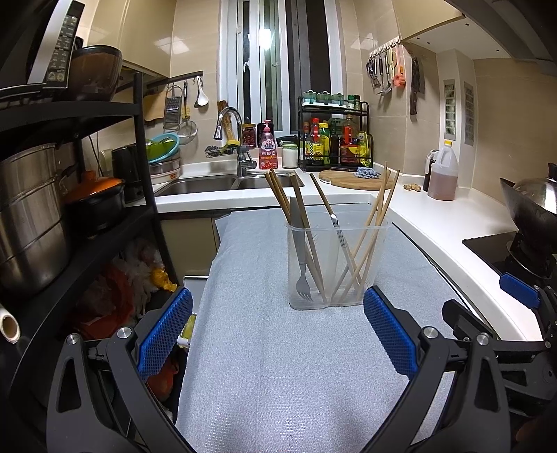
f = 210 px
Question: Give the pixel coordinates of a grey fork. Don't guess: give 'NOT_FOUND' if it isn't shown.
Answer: (298, 251)

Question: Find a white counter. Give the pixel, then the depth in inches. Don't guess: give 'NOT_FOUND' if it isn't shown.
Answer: (453, 223), 19.4 in

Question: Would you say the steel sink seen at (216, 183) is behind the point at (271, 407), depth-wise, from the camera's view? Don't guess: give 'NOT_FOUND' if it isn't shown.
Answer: yep

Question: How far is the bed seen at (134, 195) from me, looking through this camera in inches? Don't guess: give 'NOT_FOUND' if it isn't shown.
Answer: NOT_FOUND

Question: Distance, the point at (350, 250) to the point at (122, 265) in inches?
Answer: 31.5 in or so.

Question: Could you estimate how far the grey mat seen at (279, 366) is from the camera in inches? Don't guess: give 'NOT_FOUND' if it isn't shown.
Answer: Looks like 9.6 in.

